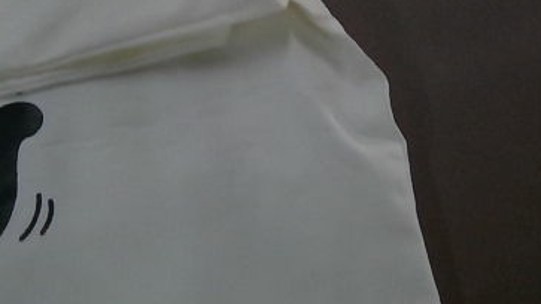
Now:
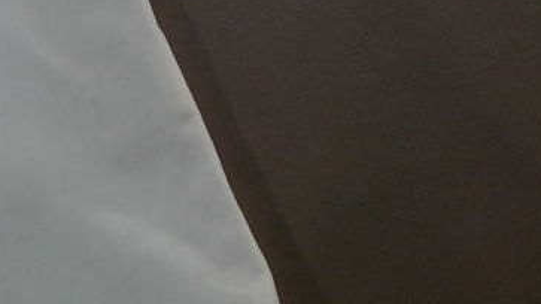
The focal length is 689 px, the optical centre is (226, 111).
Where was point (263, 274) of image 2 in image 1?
out of view
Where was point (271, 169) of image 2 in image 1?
out of view
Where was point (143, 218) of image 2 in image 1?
out of view
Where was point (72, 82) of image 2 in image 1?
out of view
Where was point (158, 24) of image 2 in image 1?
out of view
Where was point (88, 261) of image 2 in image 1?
out of view
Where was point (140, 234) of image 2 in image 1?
out of view
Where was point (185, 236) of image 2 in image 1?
out of view
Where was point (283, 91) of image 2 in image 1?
out of view
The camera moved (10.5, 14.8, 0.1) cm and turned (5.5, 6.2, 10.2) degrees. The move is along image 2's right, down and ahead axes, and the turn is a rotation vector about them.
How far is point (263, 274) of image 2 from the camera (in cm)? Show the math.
In image 1: out of view, so can't triangulate
Depth by eye ≈ 19.7 cm
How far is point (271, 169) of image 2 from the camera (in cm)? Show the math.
In image 1: out of view, so can't triangulate
Depth by eye ≈ 21.3 cm
